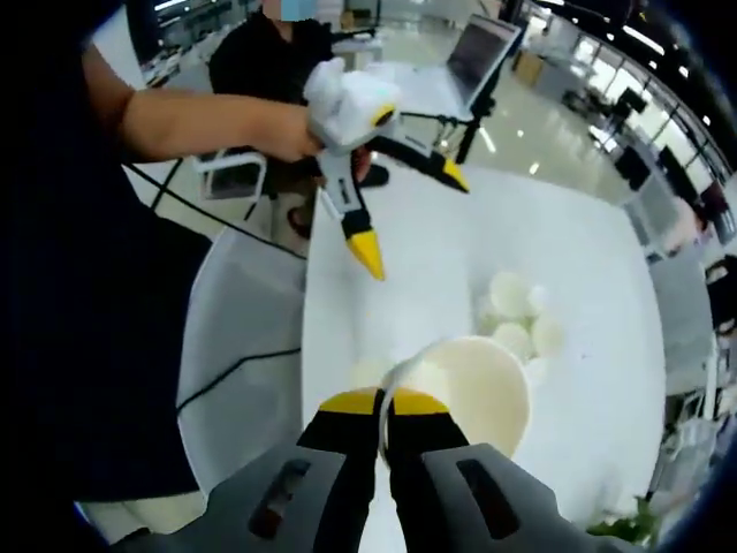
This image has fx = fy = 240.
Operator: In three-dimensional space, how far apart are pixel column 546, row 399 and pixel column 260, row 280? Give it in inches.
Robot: 21.6
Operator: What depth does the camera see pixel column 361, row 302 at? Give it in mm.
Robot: 402
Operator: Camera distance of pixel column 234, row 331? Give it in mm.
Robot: 282
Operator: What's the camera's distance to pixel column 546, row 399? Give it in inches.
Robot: 13.8
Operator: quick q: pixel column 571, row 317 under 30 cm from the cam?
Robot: no
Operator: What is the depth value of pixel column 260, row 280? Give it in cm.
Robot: 33.0
